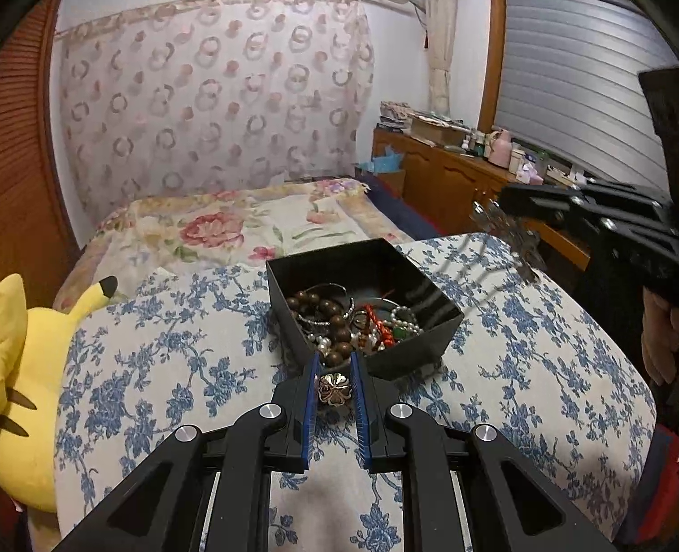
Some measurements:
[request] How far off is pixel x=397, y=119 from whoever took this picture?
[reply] about 189.8 cm
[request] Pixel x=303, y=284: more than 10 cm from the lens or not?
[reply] yes
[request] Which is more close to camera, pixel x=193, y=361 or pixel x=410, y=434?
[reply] pixel x=410, y=434
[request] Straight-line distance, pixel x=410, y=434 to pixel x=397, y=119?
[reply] about 228.2 cm
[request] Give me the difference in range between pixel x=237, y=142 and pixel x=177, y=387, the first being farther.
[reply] about 151.3 cm
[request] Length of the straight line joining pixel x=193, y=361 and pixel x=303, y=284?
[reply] about 13.1 cm
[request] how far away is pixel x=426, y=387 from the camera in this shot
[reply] about 21.6 cm
